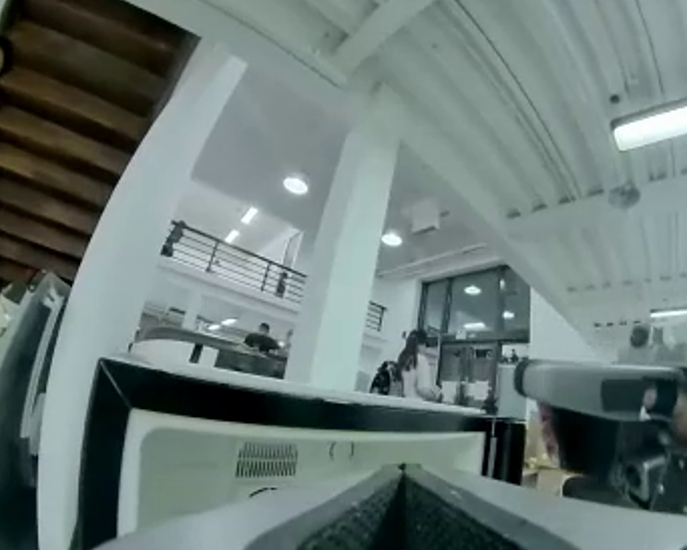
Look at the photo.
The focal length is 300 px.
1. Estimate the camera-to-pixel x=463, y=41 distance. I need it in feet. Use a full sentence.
The depth of pixel x=463, y=41 is 4.4 feet.
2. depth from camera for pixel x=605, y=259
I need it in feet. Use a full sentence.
Pixel x=605, y=259 lies at roughly 8.5 feet from the camera.
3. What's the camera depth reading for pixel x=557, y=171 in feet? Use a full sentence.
Pixel x=557, y=171 lies at roughly 6.2 feet from the camera.
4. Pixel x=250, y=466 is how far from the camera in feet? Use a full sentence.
Pixel x=250, y=466 sits 1.2 feet from the camera.
